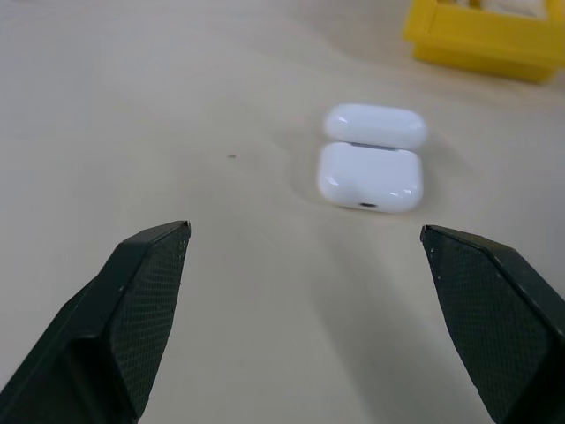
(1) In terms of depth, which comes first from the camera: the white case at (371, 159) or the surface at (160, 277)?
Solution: The surface at (160, 277).
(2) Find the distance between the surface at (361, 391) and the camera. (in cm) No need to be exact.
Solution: 11 cm.
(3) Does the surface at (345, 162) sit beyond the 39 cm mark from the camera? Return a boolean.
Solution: False
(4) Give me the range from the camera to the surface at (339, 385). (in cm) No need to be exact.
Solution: 11 cm.
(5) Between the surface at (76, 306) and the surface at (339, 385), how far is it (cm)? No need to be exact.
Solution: 9 cm.
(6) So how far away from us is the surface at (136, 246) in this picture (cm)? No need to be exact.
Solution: 7 cm.
